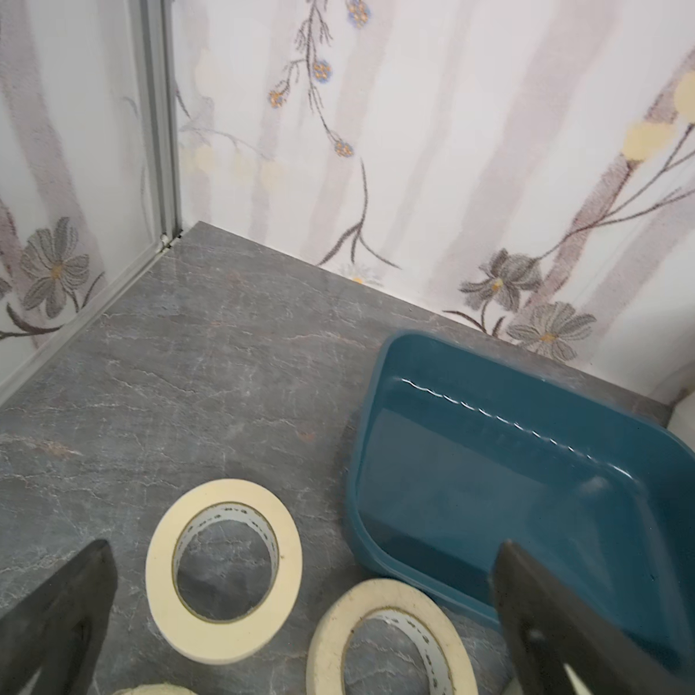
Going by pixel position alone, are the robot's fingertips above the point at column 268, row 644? yes
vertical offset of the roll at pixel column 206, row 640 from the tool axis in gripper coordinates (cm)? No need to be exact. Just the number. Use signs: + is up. -20
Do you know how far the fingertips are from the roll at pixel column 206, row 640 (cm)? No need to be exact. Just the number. 22
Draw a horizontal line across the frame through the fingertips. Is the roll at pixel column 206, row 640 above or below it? below
